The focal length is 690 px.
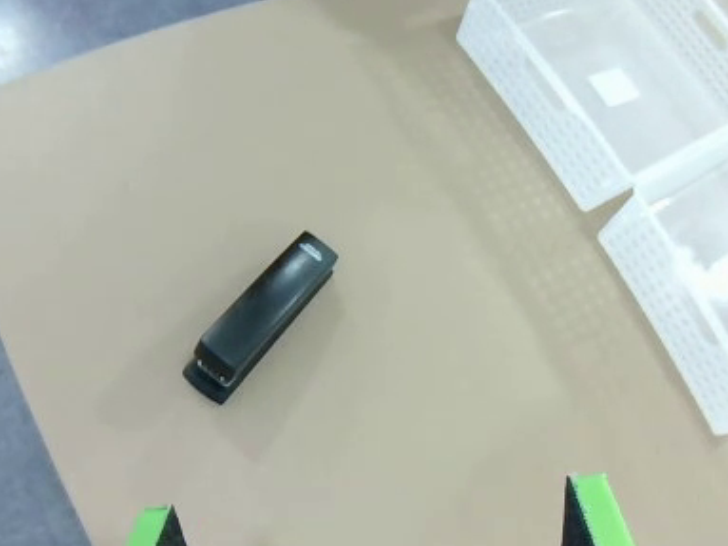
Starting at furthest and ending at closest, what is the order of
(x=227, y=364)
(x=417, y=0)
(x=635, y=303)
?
1. (x=417, y=0)
2. (x=635, y=303)
3. (x=227, y=364)

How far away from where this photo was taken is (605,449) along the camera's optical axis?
0.47m

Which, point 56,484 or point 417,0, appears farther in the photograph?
point 56,484

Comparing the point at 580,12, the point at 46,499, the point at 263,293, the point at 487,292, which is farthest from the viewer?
the point at 46,499

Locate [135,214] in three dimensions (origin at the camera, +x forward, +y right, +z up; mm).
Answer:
(452, -155, 41)

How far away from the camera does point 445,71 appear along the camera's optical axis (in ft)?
1.89

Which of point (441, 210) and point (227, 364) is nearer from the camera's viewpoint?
point (227, 364)

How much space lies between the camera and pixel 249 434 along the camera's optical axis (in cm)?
41.4

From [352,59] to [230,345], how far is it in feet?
0.94

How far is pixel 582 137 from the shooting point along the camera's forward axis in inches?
19.93

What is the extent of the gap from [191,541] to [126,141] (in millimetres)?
280

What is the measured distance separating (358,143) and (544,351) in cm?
20.8

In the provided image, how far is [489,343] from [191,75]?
0.990ft

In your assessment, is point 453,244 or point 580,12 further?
point 580,12

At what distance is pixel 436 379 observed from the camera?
0.46m

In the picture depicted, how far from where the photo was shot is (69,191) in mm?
446

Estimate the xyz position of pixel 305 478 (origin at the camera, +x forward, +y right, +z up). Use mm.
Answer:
(412, -35, -127)

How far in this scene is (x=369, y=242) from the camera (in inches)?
19.28

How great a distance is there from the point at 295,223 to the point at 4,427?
1.00 meters

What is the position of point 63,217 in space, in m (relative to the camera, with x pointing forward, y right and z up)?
(0.437, -0.203, 0.039)

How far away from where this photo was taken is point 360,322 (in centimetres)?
46.4

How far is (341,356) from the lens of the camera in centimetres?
45.0

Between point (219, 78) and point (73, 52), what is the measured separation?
1294mm
